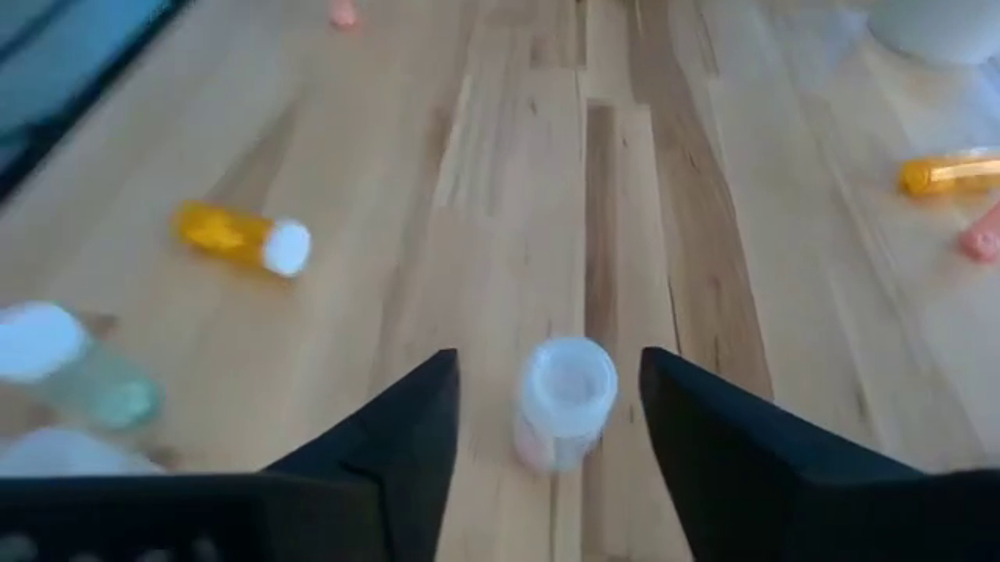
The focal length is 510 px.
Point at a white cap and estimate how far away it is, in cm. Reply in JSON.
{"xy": [564, 401], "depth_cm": 16.2}
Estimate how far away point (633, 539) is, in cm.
19.6
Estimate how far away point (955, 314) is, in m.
0.263
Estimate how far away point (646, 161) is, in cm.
31.9
